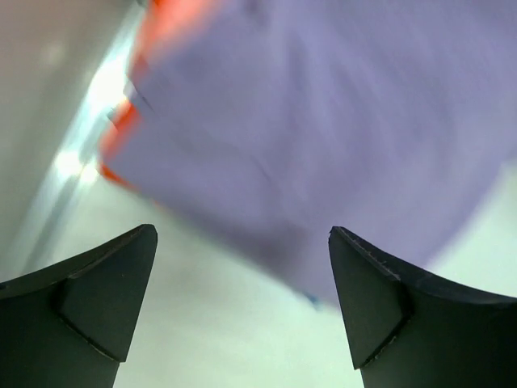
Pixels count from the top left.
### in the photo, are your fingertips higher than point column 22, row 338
yes

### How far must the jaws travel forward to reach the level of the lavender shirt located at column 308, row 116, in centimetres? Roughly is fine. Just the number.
14

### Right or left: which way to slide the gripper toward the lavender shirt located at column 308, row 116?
right

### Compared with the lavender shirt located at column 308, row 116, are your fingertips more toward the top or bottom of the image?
bottom

